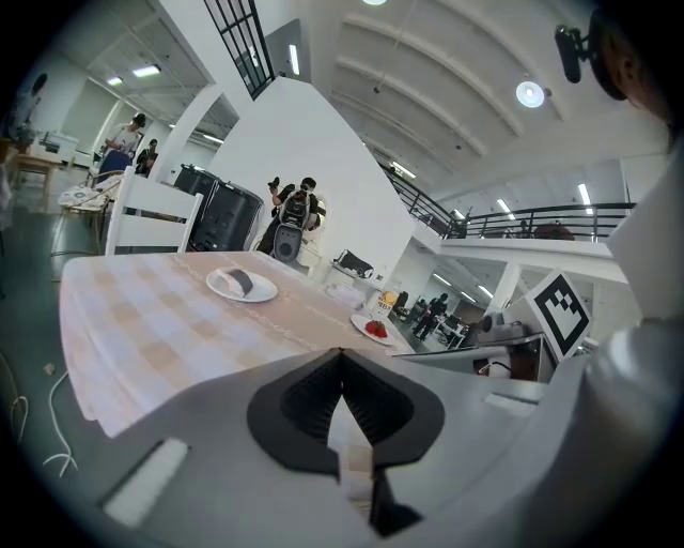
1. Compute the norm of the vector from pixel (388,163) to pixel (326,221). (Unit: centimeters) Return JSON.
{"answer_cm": 534.5}
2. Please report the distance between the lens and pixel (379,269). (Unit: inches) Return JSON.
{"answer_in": 94.9}
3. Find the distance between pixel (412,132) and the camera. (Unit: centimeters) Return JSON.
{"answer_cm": 428.0}
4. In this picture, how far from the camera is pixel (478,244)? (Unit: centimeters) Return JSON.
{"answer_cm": 310.5}
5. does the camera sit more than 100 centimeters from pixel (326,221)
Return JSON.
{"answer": true}
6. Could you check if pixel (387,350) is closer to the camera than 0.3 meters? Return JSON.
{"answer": false}
